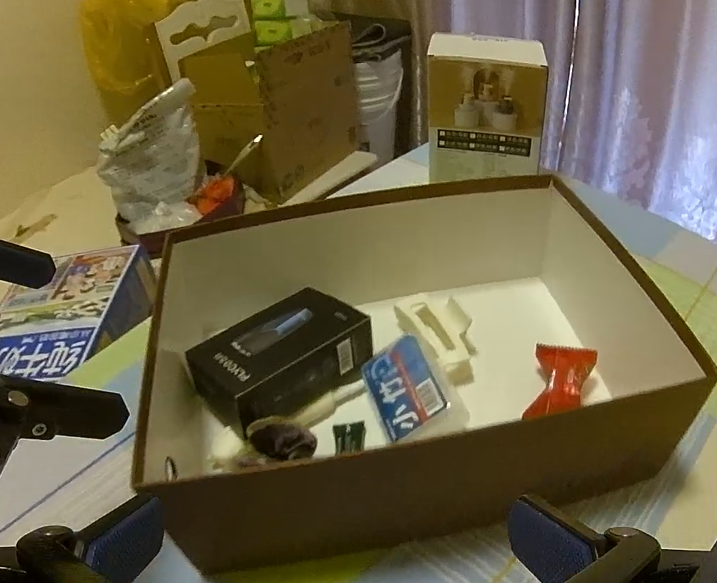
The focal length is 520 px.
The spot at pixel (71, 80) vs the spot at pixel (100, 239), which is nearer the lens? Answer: The spot at pixel (100, 239) sits closer.
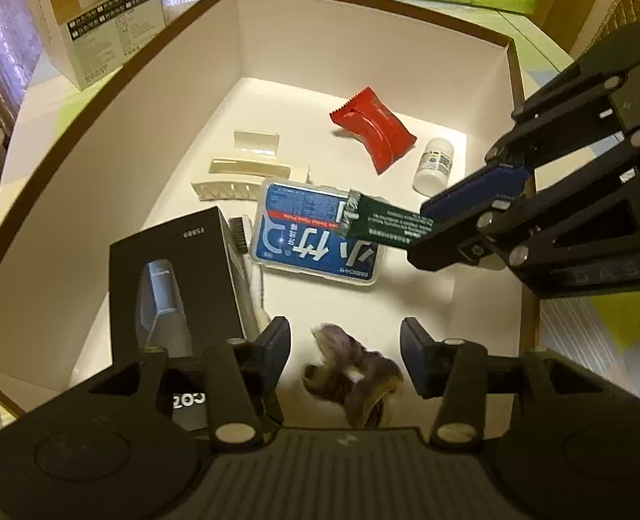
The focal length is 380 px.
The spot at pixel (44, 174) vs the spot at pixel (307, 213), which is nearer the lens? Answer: The spot at pixel (44, 174) sits closer.
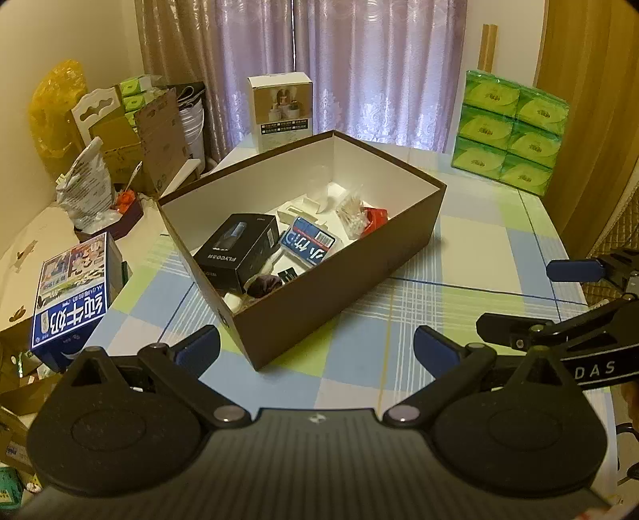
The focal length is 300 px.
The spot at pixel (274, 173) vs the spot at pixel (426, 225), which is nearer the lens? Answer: The spot at pixel (426, 225) sits closer.
